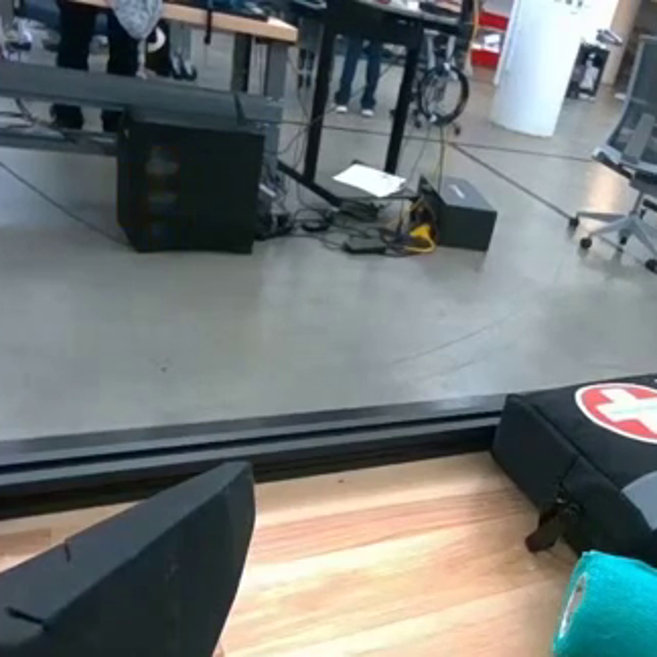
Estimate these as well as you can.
The Euclidean distance from the gripper fingertips to the teal bandage roll is 18cm.
